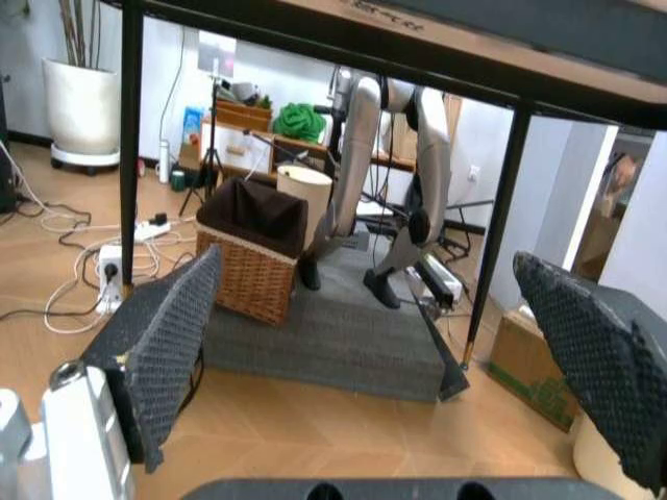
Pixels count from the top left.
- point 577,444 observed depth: 98.7 centimeters
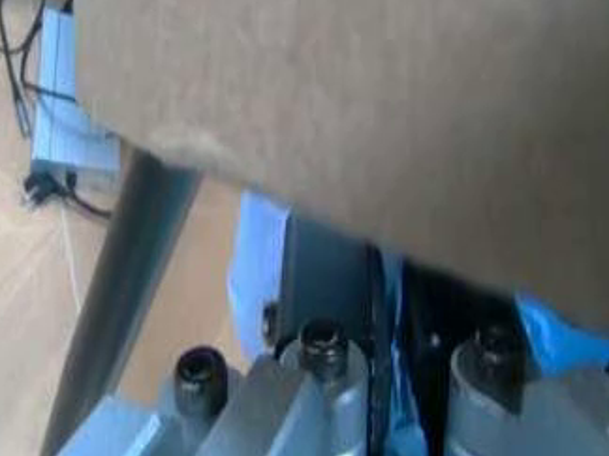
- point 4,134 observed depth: 100.1 centimeters
